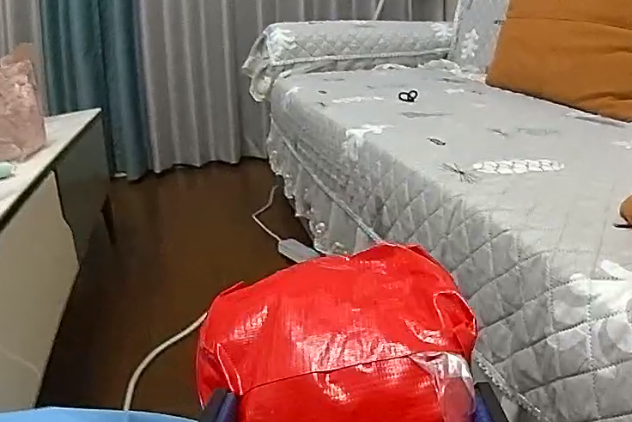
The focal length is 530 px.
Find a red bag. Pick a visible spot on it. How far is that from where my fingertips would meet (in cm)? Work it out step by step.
Where the fingertips would meet: pixel (355, 418), depth: about 12.9 cm
Red bag: pixel (343, 357), depth: about 11.0 cm
Forward = object depth - fingertip depth = 11.0 - 12.9 = -1.9 cm
Right of the fingertips: about -0.3 cm
Down from the fingertips: about -1.9 cm
Straight-line distance = sqrt(forward^2 + right^2 + down^2) = sqrt((-1.9)^2 + (-0.3)^2 + (-1.9)^2) = 2.7 cm
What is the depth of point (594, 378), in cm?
34.7
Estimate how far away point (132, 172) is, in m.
2.044
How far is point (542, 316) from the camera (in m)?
0.406
